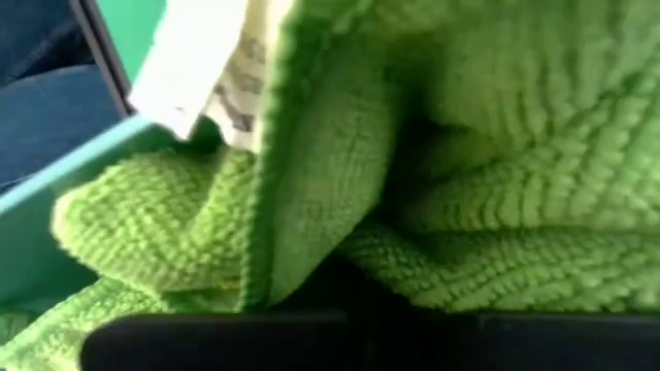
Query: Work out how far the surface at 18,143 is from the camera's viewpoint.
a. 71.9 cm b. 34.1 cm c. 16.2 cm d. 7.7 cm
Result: b
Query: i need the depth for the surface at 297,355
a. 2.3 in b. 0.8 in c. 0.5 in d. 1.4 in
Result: d
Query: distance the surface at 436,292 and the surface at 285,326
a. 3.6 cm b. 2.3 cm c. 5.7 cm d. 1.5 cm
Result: a
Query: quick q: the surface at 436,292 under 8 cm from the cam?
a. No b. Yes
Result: b
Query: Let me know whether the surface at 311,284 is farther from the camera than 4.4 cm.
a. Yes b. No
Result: a
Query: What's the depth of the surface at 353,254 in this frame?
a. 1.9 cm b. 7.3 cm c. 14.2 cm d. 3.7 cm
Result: b
